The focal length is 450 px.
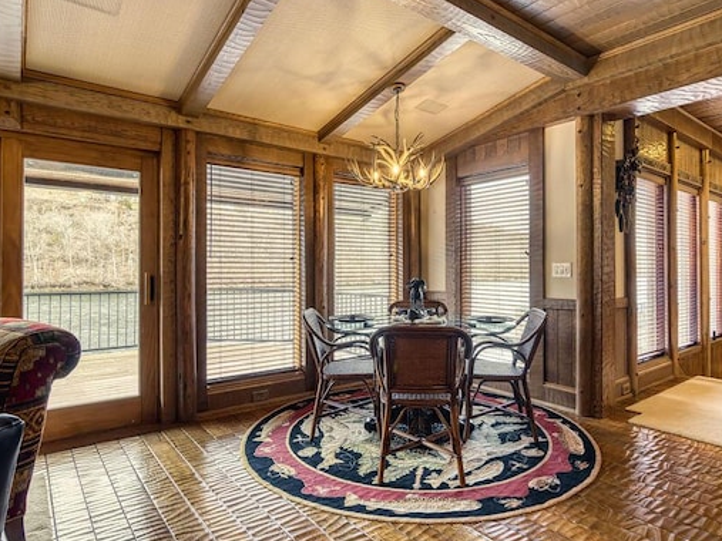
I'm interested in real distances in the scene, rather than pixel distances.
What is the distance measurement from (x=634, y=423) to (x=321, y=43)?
12.2 feet

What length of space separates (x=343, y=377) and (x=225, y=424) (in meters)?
1.17

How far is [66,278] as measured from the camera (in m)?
3.45

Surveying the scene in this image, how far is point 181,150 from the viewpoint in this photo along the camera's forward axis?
12.3 feet

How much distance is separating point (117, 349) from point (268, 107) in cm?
230

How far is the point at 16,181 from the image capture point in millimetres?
3246

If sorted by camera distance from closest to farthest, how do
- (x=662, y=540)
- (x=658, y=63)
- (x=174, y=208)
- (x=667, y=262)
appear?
1. (x=662, y=540)
2. (x=658, y=63)
3. (x=174, y=208)
4. (x=667, y=262)

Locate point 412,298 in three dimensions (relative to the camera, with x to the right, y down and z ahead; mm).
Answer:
(416, 220, 3563)

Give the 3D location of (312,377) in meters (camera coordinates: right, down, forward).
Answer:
(-0.46, 1.05, 4.44)

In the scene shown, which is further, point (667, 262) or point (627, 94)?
point (667, 262)

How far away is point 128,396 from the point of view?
3671mm

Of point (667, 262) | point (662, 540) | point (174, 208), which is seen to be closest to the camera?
point (662, 540)

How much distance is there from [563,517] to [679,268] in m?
3.92

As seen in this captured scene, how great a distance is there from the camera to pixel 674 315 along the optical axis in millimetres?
4521

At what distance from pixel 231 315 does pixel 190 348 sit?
0.44 m

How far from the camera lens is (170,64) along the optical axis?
10.5 feet

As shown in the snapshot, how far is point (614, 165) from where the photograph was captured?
12.3 feet

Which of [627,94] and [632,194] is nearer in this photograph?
[627,94]

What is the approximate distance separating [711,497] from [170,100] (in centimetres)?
443

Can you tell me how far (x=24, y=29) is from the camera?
108 inches

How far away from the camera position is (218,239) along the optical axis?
3978 millimetres

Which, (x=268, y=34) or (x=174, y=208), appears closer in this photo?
(x=268, y=34)

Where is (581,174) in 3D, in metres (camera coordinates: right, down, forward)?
(1.85, -0.80, 3.61)
